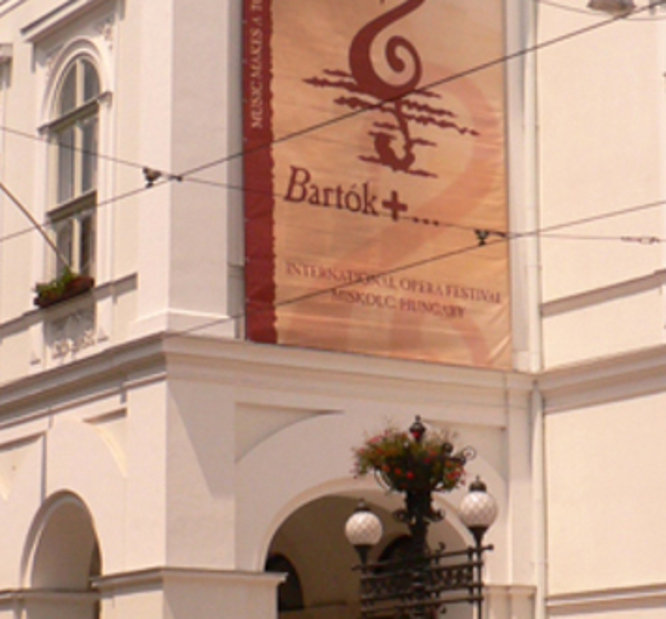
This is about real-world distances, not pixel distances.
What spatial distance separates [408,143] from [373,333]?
82.5 inches

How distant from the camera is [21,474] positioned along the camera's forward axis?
901 inches

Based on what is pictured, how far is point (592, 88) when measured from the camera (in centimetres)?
2182

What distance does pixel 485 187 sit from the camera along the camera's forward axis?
22.4 metres

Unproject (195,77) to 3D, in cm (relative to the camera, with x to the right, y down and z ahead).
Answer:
(-134, -226, 2072)

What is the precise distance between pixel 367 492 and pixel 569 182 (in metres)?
3.85

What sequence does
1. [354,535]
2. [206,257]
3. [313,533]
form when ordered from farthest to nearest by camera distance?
1. [313,533]
2. [206,257]
3. [354,535]

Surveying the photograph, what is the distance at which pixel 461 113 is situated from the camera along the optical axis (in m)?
22.3

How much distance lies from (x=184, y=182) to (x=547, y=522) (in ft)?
17.1

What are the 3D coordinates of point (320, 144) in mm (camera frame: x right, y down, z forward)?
(-123, -1661, 21411)

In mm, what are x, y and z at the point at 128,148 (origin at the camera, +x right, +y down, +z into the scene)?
(-2052, -1614, 21384)

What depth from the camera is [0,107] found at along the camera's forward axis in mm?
24353

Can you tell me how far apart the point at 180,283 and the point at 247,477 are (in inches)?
77.9

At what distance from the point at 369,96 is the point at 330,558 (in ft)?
20.7

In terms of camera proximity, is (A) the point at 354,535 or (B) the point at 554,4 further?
(B) the point at 554,4

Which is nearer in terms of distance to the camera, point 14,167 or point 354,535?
point 354,535

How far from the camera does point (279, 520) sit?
2066 cm

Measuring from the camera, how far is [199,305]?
800 inches

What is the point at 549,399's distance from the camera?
72.5 ft

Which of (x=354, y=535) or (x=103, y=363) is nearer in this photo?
(x=354, y=535)

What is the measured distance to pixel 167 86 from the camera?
20584 mm

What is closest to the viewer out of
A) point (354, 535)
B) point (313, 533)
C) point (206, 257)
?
point (354, 535)

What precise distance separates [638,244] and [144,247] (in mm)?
4856
